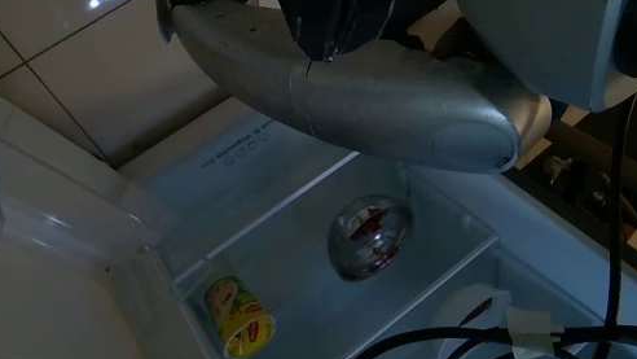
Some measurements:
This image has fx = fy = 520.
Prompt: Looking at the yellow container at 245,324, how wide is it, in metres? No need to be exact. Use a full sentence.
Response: The real-world width of the yellow container at 245,324 is close to 0.07 metres.

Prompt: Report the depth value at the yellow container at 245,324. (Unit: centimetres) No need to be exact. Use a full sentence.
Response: The distance from the camera to the yellow container at 245,324 is 70 centimetres.

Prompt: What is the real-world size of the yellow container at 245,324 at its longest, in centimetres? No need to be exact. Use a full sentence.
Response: In the real world, the longest dimension of the yellow container at 245,324 is about 11 centimetres.

